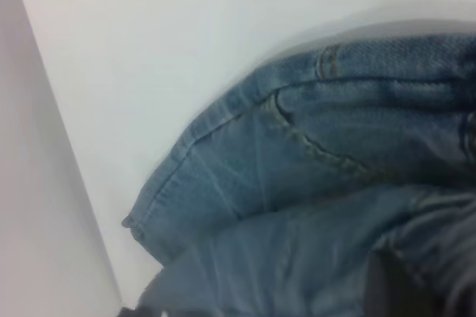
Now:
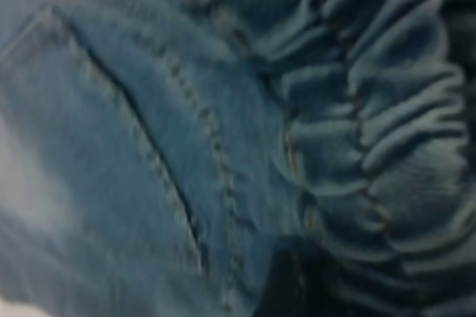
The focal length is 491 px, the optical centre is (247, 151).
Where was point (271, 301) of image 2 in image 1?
on the gripper
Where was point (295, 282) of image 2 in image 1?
on the gripper
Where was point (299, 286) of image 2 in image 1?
on the gripper
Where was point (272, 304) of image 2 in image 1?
on the gripper
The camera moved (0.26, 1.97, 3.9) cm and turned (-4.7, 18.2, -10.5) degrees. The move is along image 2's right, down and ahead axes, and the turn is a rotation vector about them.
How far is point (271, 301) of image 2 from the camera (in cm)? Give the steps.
In image 1: it moves with the camera, so can't triangulate
Depth by eye ≈ 9.9 cm
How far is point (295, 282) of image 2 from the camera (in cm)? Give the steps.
In image 1: it moves with the camera, so can't triangulate
Depth by eye ≈ 10.6 cm
